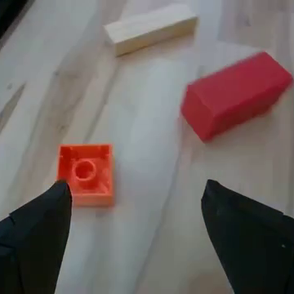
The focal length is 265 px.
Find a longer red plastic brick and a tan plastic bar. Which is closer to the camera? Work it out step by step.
Longer red plastic brick: at (237, 94), depth ≈ 16.0 cm
Tan plastic bar: at (149, 29), depth ≈ 21.3 cm
Comparison: 16.0 < 21.3
Closer to the camera: longer red plastic brick
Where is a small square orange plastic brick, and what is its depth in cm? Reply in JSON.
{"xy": [86, 172], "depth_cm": 15.7}
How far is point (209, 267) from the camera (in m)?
0.143
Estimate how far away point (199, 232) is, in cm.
15.2
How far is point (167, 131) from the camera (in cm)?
18.4
